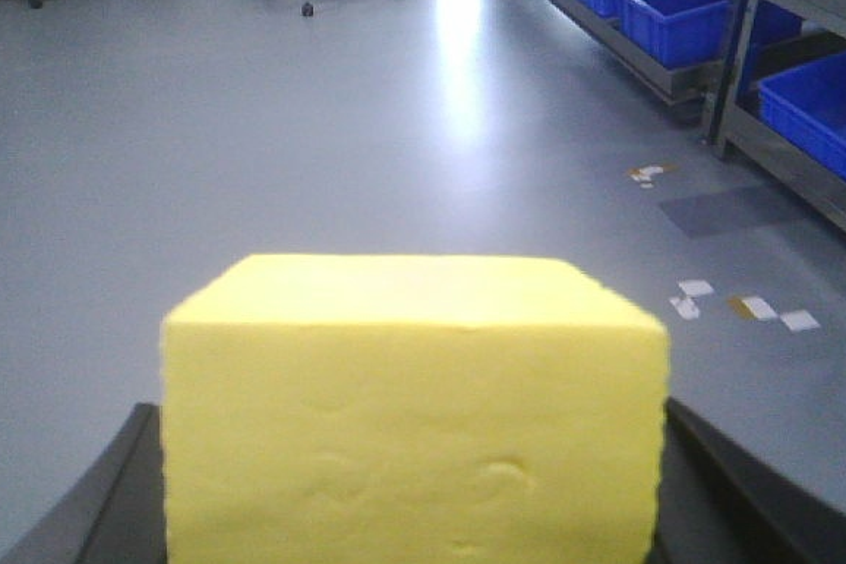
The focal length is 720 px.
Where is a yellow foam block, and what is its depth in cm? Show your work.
Pixel: (410, 441)
Endpoints: (163, 441), (660, 441)
Span in the image = 660 − 163 = 497 px
True span ≈ 5.4 cm
Distance = focal length × true span ÷ span in the image = 720 × 5.4 ÷ 497 = 7.8 cm
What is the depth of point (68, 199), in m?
2.150
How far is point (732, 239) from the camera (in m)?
1.810
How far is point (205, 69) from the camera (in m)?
2.896
